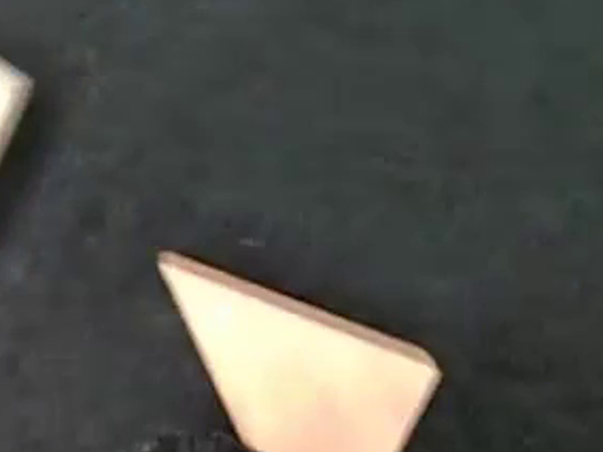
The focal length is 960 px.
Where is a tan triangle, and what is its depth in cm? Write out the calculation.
Position in the image: (315, 387)
Endpoints: (186, 322), (409, 441)
Apparent span = sqrt((409 - 186)**2 + (441 - 322)**2) = 253 px
Actual span ~ 3.1 cm
Depth = focal length * actual span / apparent span = 960 * 3.1 / 253 = 11.8 cm
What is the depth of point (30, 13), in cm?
10.3
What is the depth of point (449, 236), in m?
0.114
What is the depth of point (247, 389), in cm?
11.7
